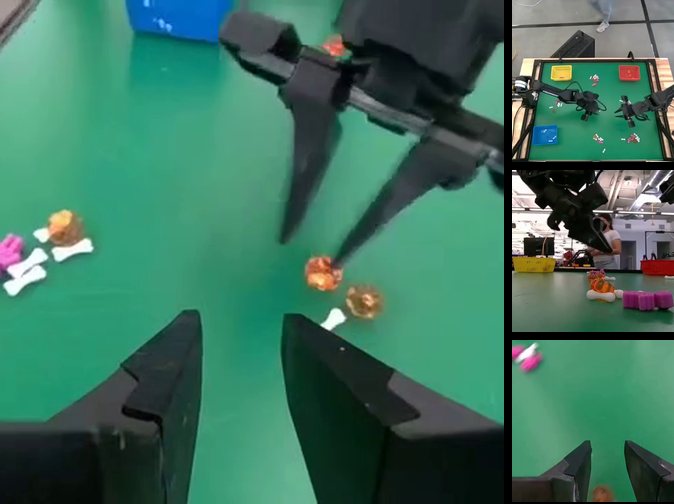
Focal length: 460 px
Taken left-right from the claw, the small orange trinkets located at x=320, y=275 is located 67 mm to the right.
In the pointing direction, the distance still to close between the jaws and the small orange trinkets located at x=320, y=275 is 186 mm.
